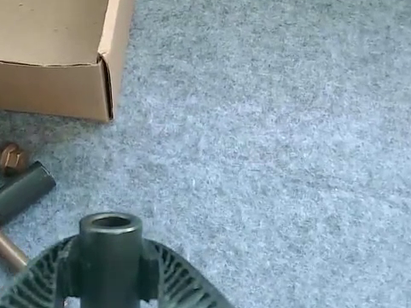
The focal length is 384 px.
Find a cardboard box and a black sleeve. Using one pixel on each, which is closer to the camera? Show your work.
Cardboard box: pixel (4, 74), depth ≈ 20.0 cm
Black sleeve: pixel (108, 284), depth ≈ 10.8 cm
Compare the depths: 10.8 < 20.0
Answer: black sleeve
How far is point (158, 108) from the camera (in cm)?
25.1
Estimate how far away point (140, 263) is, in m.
0.111
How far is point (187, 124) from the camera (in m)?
0.247
